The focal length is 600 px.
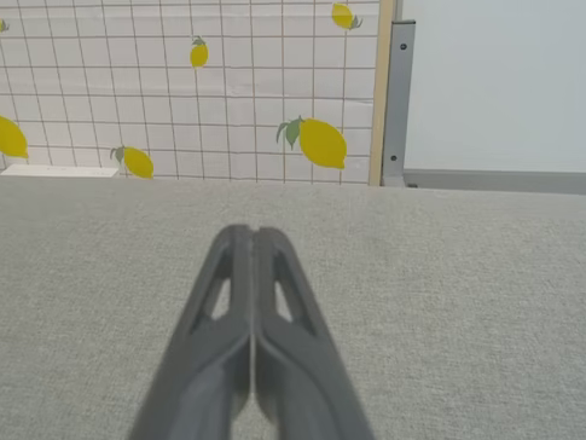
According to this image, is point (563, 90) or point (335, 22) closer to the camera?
point (335, 22)

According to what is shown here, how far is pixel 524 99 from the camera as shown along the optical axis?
1.10 m

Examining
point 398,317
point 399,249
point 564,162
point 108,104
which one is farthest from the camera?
point 564,162

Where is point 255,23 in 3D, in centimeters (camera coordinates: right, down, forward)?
(-5.6, -30.5, 91.1)

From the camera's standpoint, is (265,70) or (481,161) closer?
(265,70)

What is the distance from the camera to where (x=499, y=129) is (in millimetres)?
1134

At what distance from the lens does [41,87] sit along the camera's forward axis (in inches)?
39.11

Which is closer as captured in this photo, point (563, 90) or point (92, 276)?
point (92, 276)

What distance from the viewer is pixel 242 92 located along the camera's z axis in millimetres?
967

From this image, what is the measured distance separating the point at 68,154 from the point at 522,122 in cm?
83.0

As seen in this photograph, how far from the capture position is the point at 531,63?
107.1 centimetres

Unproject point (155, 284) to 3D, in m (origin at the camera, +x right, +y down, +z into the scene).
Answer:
(-0.086, 0.040, 0.371)

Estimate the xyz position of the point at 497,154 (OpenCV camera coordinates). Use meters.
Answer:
(0.382, -0.125, 1.159)

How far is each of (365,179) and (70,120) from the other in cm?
52.5

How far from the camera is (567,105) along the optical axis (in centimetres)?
110.4

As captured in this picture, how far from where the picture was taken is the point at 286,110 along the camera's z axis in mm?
975

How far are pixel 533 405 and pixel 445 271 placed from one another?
109mm

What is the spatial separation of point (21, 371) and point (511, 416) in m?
0.24

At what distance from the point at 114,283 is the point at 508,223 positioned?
28.4 cm

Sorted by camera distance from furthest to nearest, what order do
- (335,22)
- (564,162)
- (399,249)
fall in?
1. (564,162)
2. (335,22)
3. (399,249)

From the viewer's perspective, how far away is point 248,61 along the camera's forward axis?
93.9 centimetres

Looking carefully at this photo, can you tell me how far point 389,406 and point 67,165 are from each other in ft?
3.01

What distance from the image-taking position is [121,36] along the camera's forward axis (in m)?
0.94
